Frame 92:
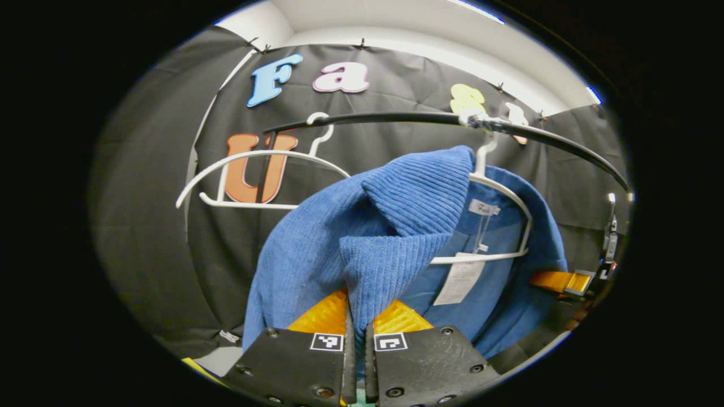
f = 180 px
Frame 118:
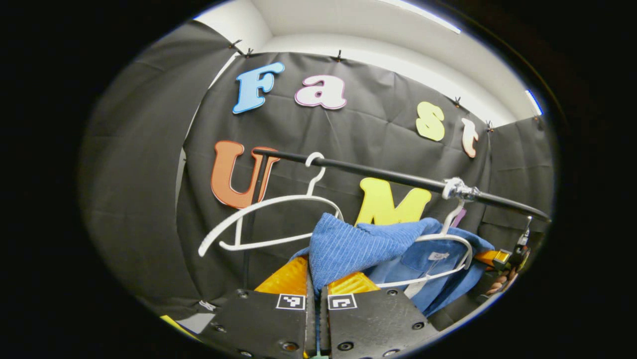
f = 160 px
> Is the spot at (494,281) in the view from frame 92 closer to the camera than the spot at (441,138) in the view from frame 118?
Yes.
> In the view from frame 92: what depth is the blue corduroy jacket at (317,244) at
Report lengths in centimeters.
About 13.2 cm.
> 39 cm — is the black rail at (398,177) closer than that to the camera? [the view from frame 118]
Yes.
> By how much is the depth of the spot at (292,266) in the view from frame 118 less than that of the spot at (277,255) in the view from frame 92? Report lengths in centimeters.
3.4 cm.
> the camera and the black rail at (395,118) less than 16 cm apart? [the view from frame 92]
No.
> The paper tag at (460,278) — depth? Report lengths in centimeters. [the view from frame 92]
About 16.8 cm.
